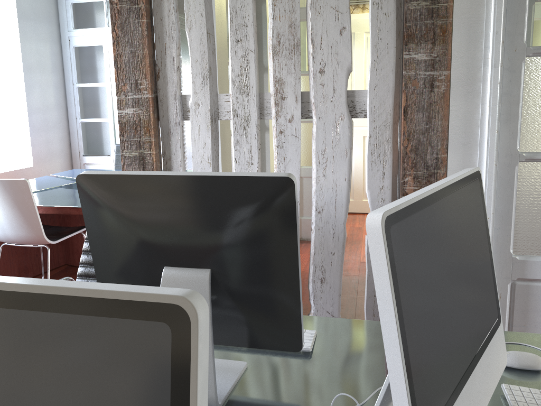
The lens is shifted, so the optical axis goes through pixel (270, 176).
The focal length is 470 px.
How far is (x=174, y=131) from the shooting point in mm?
2177

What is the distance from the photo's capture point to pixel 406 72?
6.15 feet

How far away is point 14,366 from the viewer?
383mm

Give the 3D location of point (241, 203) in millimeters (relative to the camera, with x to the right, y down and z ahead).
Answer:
(-59, 53, 937)

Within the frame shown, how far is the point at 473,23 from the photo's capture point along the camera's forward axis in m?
1.79

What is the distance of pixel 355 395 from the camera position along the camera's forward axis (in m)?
1.00

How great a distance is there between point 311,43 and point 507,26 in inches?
30.0

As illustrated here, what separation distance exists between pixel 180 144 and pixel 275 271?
1.33 meters

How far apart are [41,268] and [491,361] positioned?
148 inches

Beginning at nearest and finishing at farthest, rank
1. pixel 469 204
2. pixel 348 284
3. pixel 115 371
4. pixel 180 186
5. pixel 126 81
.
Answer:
pixel 115 371 < pixel 469 204 < pixel 180 186 < pixel 126 81 < pixel 348 284

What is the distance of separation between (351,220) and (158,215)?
446 cm

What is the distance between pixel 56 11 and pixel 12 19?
0.69m

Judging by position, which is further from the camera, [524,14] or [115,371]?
[524,14]

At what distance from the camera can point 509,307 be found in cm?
200

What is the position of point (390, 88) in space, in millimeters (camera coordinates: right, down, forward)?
(497, -366, 1941)

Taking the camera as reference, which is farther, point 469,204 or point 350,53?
point 350,53

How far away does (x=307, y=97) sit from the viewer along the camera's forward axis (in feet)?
6.69

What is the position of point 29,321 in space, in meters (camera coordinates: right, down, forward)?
(-0.20, 0.12, 0.38)

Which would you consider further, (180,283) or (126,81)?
(126,81)

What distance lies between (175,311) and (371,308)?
6.24ft

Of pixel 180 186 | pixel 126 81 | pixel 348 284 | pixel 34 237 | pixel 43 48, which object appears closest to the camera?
pixel 180 186

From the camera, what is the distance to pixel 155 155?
2.18 meters

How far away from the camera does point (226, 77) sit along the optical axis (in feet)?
8.20
